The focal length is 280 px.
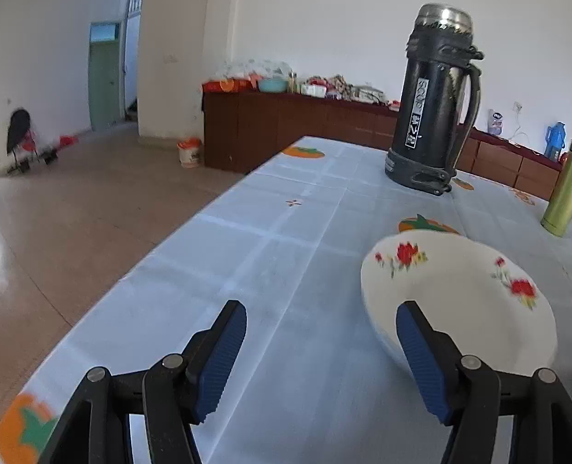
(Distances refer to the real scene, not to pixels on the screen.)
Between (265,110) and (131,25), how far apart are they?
4713 millimetres

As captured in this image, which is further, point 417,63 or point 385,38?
point 385,38

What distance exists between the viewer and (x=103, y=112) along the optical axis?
178.22 inches

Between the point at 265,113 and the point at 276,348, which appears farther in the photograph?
the point at 265,113

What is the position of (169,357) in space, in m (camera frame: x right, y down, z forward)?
(-0.040, 0.041, 0.082)

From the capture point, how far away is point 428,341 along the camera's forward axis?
3.15 inches

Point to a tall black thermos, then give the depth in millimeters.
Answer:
(435, 99), 365 millimeters

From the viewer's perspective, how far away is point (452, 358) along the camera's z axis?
0.07 metres

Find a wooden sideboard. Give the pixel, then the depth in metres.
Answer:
(297, 122), 2.190 metres

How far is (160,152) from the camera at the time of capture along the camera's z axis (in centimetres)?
314.8

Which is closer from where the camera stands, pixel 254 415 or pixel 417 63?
pixel 254 415

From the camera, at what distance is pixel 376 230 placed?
32.1cm

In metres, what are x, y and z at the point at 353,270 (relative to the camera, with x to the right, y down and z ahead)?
(0.063, 0.036, 0.258)

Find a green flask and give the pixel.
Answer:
(566, 193)

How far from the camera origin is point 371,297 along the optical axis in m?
0.18

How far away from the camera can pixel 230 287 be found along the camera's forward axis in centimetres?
23.2

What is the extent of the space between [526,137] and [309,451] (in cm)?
283.1

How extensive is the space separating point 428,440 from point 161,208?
2195mm

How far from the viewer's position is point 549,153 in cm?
161.0

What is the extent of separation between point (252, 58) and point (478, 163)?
230.0 centimetres
